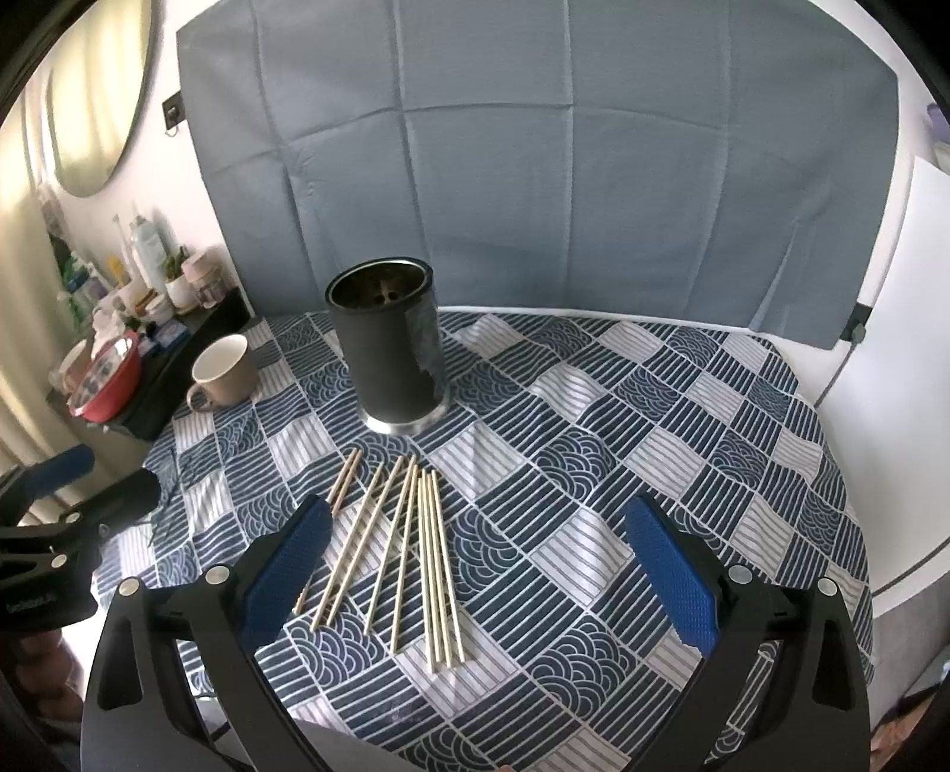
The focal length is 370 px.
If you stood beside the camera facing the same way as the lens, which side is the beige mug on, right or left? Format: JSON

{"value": "left"}

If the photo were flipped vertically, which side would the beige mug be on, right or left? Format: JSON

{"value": "left"}

